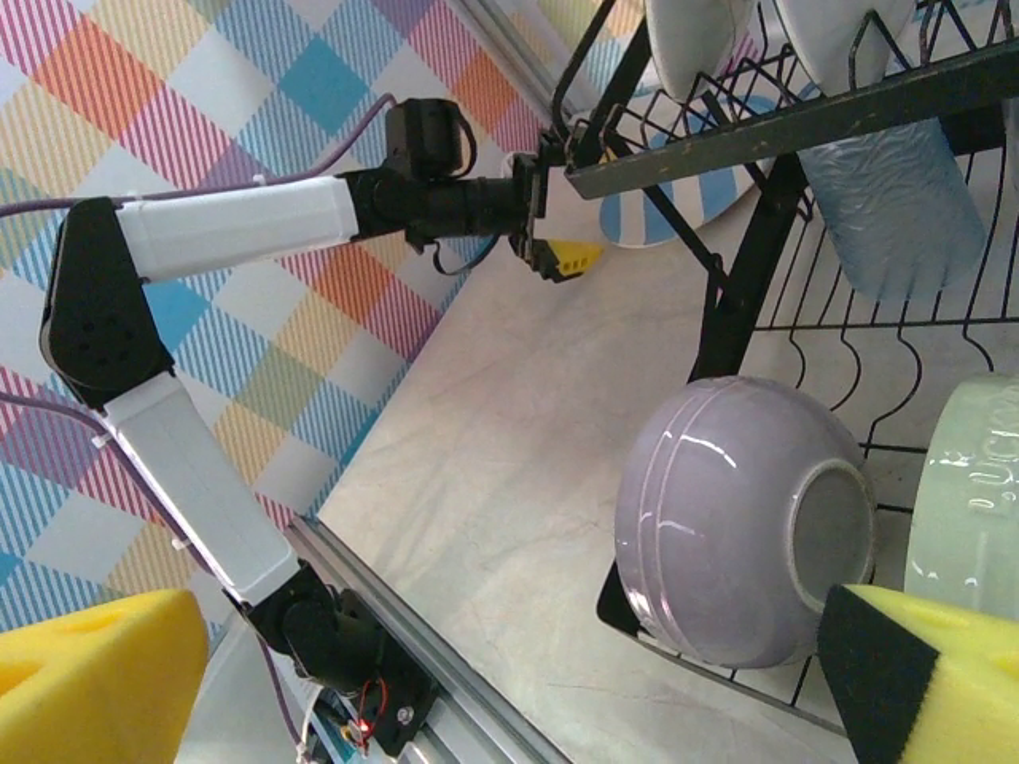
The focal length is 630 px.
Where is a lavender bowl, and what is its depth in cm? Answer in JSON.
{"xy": [741, 543], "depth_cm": 27.4}
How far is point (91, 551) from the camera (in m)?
0.721
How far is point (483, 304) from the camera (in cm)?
82.9
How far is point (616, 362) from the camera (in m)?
0.599
